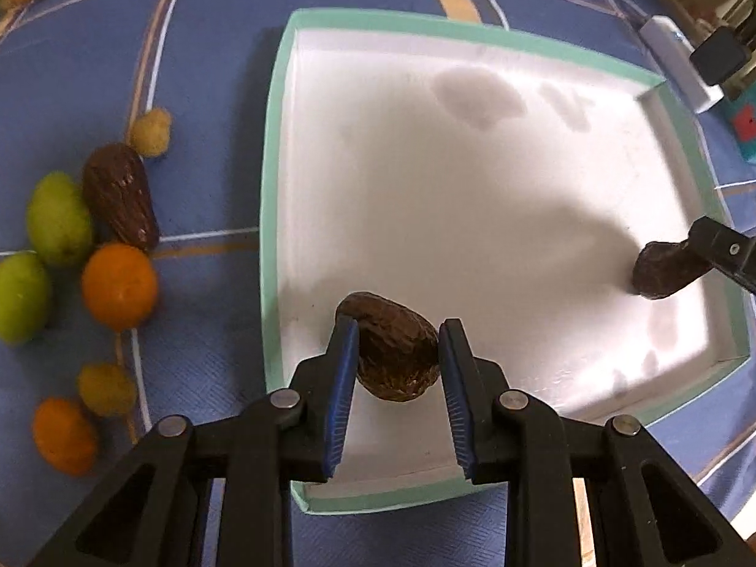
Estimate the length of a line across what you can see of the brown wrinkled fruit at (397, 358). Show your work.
True size ≈ 4.0 cm
Edges: (377, 295), (411, 399)
Apparent size = √((411 − 377)² + (399 − 295)²) = 109 px
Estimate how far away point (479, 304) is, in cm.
16.7
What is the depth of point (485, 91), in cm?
21.3
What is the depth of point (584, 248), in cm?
18.9
